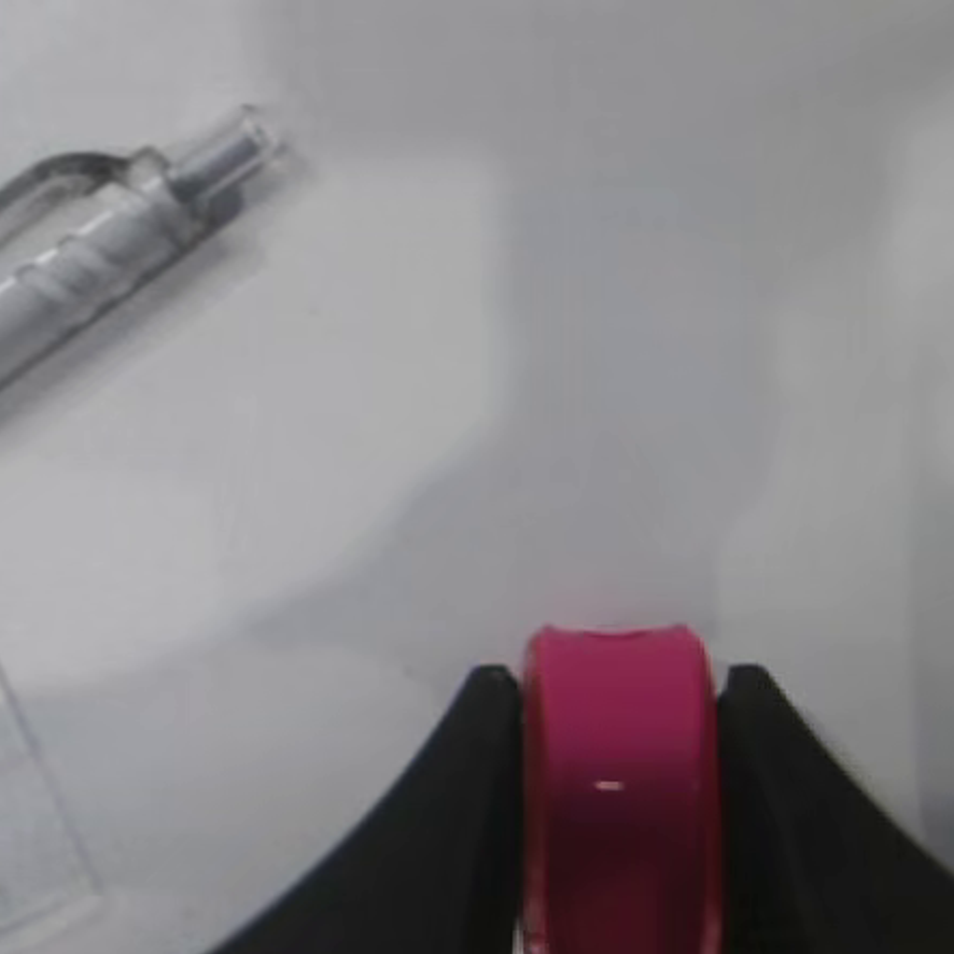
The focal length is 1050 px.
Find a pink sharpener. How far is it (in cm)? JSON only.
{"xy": [625, 866], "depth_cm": 10.1}
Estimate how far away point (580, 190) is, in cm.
13.5
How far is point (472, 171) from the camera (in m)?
0.131
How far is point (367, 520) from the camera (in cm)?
12.7
